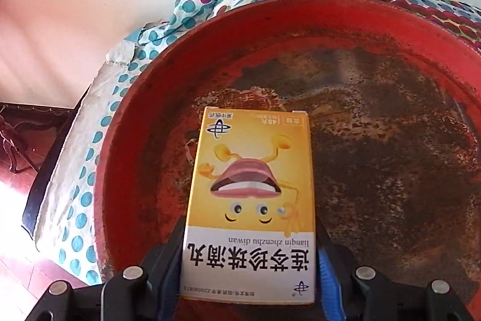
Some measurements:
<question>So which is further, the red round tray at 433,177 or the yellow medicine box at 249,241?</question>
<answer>The red round tray.</answer>
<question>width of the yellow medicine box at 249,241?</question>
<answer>Around 4.9 centimetres.</answer>
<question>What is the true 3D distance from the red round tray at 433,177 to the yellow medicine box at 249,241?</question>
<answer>Around 13.7 centimetres.</answer>
